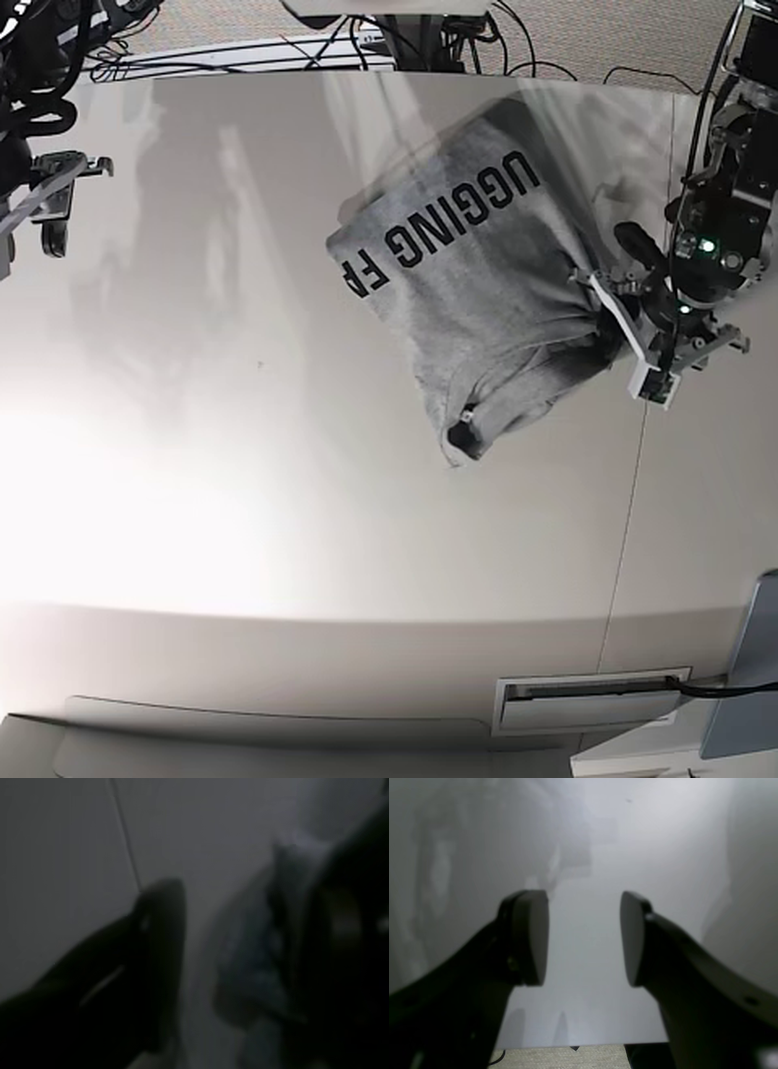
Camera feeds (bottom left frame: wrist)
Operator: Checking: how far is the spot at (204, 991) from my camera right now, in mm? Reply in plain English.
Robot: The range from the camera to the spot at (204, 991) is 144 mm.
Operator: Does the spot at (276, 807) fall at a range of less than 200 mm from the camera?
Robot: Yes
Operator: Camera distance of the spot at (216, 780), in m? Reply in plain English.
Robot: The depth of the spot at (216, 780) is 0.146 m.
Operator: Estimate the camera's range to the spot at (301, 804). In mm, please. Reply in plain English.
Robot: Along the camera's viewing axis, the spot at (301, 804) is 138 mm out.
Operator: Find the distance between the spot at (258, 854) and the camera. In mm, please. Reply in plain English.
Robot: The distance from the camera to the spot at (258, 854) is 142 mm.
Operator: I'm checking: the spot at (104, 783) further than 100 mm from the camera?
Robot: Yes
